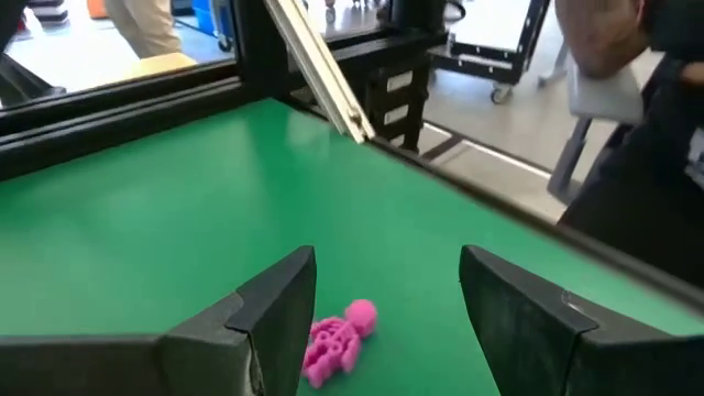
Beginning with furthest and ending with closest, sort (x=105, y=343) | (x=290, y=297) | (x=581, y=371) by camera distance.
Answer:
(x=290, y=297), (x=581, y=371), (x=105, y=343)

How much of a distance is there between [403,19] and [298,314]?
45.8 cm

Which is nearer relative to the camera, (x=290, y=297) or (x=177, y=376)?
(x=177, y=376)

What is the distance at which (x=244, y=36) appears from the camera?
31.0 cm

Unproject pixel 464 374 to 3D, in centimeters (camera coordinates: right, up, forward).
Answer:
(4.2, -6.6, 13.5)

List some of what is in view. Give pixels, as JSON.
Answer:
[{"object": "tiny pink skeleton-shaped trinket", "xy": [339, 338]}]

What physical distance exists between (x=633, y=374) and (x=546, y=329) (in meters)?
0.018

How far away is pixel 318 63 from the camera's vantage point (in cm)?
30.9

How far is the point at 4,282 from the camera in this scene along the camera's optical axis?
153mm

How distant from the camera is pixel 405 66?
17.06 inches

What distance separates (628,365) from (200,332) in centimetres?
6.4

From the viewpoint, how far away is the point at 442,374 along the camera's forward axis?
134 mm

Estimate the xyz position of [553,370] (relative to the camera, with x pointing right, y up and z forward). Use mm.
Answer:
(36, -30, 64)

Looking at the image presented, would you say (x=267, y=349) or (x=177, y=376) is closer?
(x=177, y=376)

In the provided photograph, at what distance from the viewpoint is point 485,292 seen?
0.291 feet

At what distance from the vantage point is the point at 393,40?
0.419m

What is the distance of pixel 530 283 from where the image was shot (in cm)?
7.9

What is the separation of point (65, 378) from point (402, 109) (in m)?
0.462
